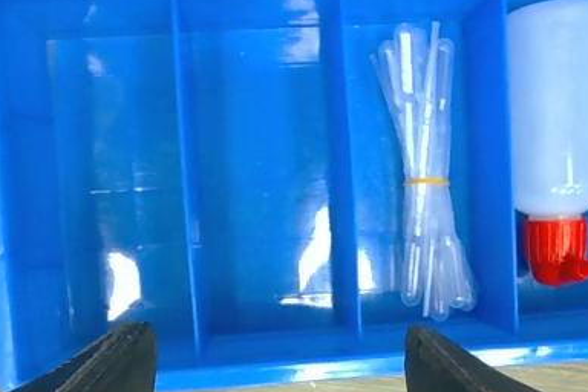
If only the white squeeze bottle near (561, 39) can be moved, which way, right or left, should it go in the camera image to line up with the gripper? Left
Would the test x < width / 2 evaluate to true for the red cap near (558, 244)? No
